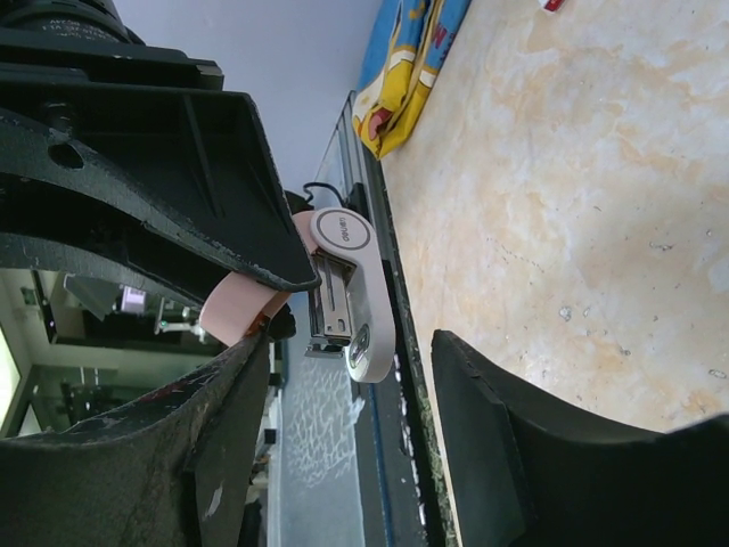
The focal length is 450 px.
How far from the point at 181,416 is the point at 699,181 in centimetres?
22.8

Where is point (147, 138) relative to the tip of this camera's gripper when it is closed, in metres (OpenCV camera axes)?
(-0.072, -0.068, 0.005)

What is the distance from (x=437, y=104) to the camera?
44.7cm

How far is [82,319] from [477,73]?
450.0 cm

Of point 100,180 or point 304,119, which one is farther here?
point 304,119

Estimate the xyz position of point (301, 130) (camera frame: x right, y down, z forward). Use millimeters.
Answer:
(-113, -264, 800)

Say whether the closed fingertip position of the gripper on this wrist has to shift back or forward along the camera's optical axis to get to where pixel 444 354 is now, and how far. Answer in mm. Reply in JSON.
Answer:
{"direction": "back", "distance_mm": 24}

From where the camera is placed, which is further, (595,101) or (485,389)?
(595,101)

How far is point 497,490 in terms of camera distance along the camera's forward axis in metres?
0.08

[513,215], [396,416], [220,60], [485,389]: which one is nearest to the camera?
[485,389]

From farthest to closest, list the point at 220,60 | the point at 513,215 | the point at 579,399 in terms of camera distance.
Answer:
the point at 220,60 → the point at 513,215 → the point at 579,399

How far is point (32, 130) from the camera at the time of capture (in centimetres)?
12.1

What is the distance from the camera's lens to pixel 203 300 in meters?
0.15

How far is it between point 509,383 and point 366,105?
1.747ft

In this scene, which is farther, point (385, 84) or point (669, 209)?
point (385, 84)

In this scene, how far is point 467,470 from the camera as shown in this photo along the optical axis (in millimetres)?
102

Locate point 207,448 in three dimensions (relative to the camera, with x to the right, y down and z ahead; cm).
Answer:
(-2.9, 3.2, 8.4)

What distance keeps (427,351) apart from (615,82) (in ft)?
0.81

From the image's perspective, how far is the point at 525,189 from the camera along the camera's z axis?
307 mm

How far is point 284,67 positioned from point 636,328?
65.8 centimetres

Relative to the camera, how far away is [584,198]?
25.7 cm

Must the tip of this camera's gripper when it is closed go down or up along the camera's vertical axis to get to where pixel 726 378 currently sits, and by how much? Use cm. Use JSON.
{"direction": "down", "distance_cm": 2.1}

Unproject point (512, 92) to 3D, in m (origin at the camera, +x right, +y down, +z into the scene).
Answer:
(0.112, -0.140, 0.336)

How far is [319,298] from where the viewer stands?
150mm

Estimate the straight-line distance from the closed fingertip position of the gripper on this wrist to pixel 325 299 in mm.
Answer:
16

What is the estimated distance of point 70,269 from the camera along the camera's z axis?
0.16 m
